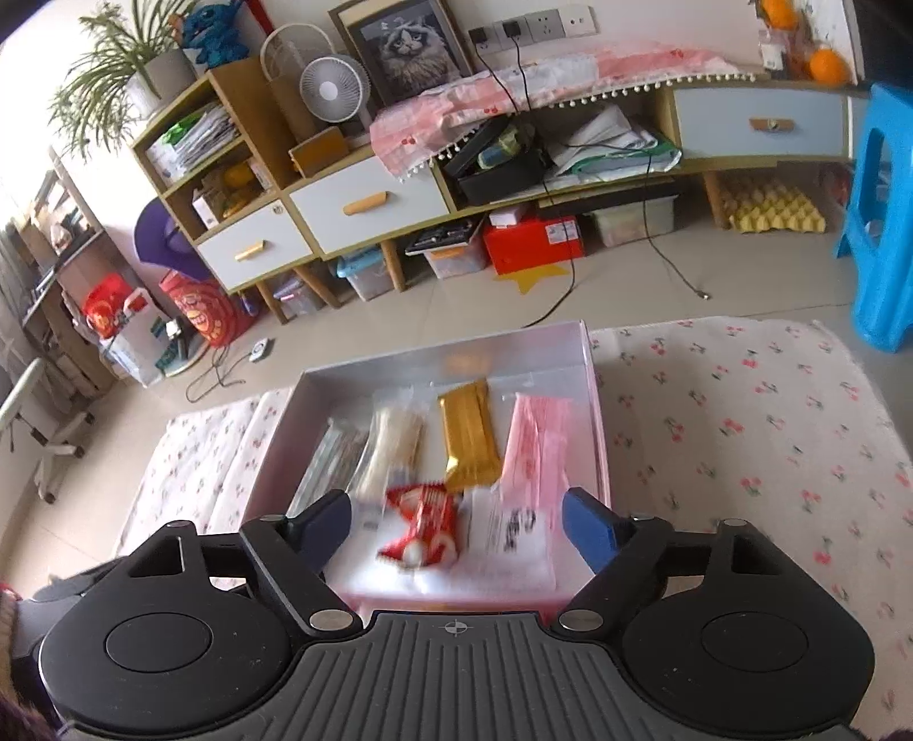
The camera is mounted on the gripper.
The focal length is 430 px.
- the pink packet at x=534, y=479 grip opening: 3.6 cm
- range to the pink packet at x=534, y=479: 23.8 cm
